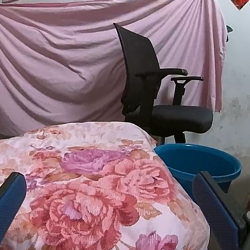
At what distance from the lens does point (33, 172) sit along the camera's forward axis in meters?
0.315

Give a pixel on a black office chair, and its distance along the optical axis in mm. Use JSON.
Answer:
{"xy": [151, 83], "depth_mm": 817}

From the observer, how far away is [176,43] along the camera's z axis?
131.9 centimetres

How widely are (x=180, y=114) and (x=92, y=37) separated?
2.631 feet

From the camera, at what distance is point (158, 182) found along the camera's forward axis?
0.970 ft

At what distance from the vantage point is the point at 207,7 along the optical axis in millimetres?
1215

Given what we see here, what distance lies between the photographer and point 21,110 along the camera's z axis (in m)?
1.254

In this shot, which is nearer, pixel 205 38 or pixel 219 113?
pixel 205 38

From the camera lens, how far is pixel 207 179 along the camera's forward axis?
0.325ft

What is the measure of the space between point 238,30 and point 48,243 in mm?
1874

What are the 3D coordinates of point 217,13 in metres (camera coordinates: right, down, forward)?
(0.719, -0.827, 1.177)

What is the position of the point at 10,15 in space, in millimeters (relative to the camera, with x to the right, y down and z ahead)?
(-843, -827, 1104)

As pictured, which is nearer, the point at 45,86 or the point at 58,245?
the point at 58,245

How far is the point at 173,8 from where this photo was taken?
4.129 feet

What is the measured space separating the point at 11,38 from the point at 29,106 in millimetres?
540

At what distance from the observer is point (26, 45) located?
118.2cm

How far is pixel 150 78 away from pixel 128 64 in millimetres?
160

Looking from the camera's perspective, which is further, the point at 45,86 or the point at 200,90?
the point at 200,90

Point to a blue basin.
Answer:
(202, 168)
